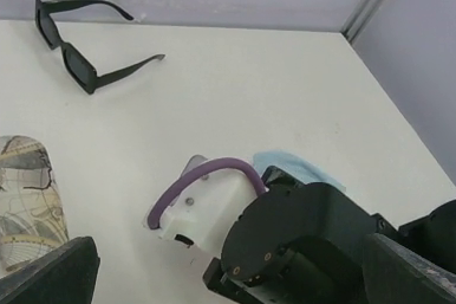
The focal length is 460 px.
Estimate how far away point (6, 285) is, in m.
0.100
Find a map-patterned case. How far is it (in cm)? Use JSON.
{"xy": [24, 198], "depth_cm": 42.7}
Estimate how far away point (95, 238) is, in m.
0.471
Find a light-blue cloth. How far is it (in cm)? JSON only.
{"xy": [303, 166], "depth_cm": 63.9}
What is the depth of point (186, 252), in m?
0.502
